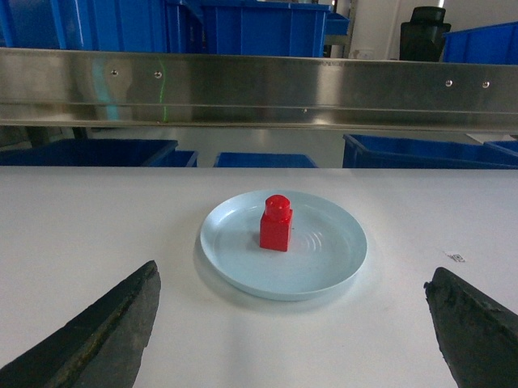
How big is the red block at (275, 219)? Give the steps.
True size ≈ 6.0 cm
Edges: (273, 249), (278, 195)
Size in the image = √((278 − 273)² + (249 − 195)²) = 54 px
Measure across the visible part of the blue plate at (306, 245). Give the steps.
True size ≈ 17.8 cm
Edges: (201, 245), (366, 245)
Size in the image = 366 − 201 = 165 px
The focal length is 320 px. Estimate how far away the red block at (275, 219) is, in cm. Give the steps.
Depth = focal length × true size ÷ size in the image = 320 × 6.0 ÷ 54 = 35.6 cm
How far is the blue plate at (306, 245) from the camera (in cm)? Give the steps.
Depth = focal length × true size ÷ size in the image = 320 × 17.8 ÷ 165 = 34.5 cm
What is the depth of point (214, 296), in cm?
30.6
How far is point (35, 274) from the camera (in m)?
0.32
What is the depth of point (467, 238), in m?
0.40
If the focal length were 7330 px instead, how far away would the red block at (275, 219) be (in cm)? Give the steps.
Depth = focal length × true size ÷ size in the image = 7330 × 6.0 ÷ 54 = 814.4 cm
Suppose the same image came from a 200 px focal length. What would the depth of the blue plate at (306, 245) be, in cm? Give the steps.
Depth = focal length × true size ÷ size in the image = 200 × 17.8 ÷ 165 = 21.6 cm
